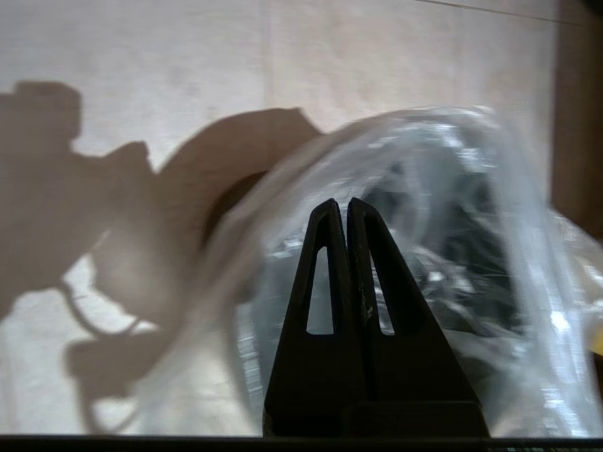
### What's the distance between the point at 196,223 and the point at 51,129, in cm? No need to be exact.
From the point at 196,223 to the point at 51,129 it is 18 centimeters.

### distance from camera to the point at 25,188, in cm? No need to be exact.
Measured from the camera, the point at 25,188 is 41 centimeters away.

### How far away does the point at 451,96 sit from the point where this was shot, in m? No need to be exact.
The range from the camera to the point at 451,96 is 0.60 meters.

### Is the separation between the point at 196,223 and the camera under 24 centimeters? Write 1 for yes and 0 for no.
0

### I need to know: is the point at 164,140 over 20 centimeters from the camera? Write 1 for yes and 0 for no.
1

